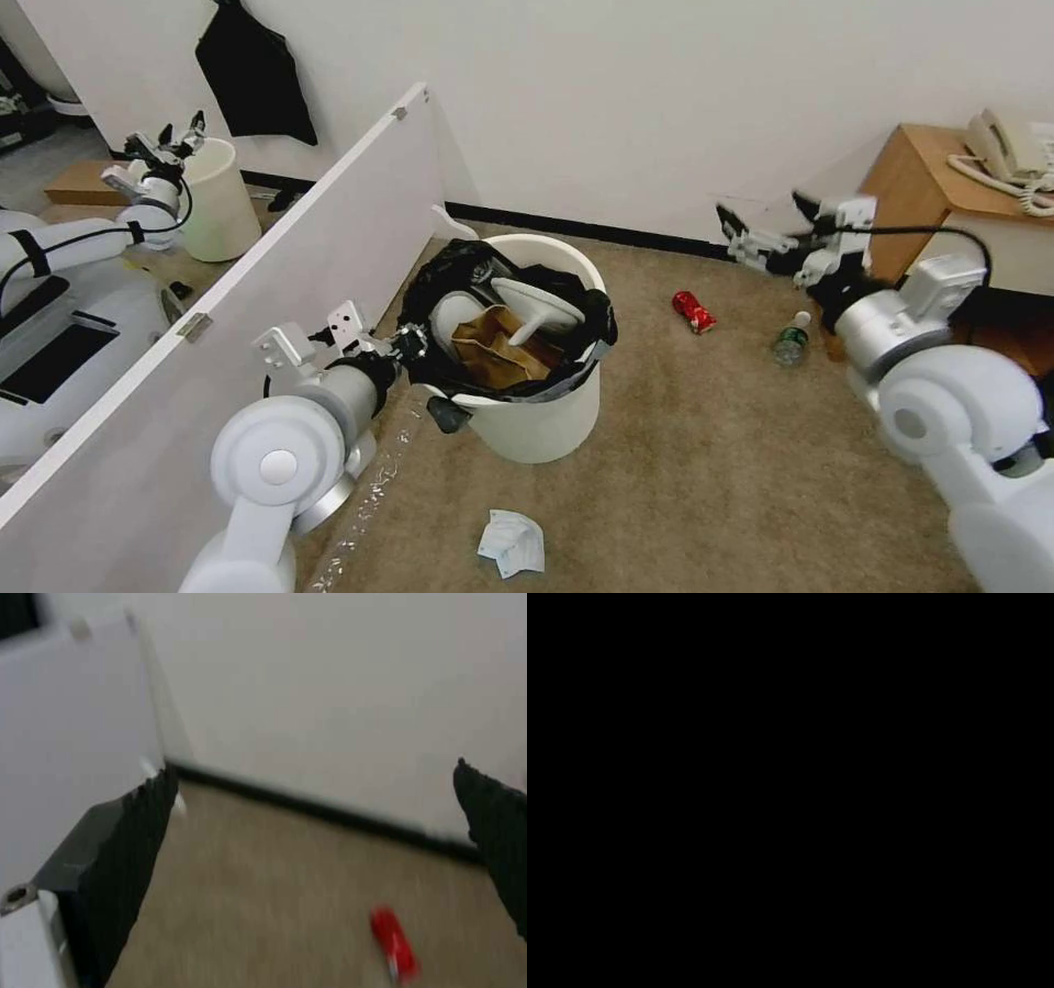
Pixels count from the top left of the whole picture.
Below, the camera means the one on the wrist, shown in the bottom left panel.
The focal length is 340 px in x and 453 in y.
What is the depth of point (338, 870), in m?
0.837
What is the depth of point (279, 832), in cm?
93.3
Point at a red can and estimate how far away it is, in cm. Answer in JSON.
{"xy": [394, 945], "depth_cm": 65.5}
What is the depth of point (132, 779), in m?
0.938
